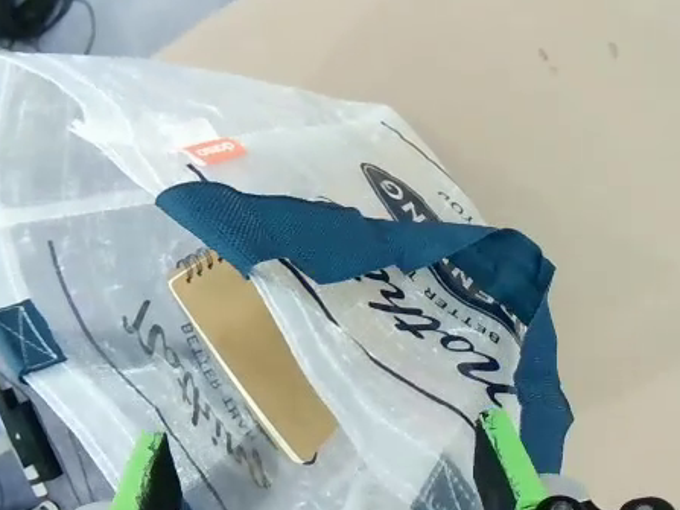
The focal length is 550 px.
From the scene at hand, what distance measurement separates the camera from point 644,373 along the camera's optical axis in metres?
0.398

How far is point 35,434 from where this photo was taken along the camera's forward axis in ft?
5.497

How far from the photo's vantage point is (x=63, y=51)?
150.3cm

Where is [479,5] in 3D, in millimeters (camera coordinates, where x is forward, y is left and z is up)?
(402, -112, 201)

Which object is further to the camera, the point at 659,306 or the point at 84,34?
the point at 84,34

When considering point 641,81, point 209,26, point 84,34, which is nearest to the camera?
point 641,81

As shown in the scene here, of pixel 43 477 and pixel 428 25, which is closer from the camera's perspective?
pixel 428 25

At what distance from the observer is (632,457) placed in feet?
1.330

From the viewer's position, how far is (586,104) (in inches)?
15.41

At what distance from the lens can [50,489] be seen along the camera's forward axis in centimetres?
173.2

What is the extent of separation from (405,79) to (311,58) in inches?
3.16

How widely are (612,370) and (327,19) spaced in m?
0.371

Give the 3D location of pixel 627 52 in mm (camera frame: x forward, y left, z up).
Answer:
(379, -228, 165)

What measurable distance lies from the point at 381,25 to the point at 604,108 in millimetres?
190

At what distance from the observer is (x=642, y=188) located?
0.387 m

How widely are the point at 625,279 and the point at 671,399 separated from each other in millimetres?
114

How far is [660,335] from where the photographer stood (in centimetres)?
39.3

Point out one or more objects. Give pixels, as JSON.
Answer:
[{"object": "bag", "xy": [82, 207]}, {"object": "tan spiral notepad", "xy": [250, 361]}, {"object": "navy handle", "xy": [355, 245]}]
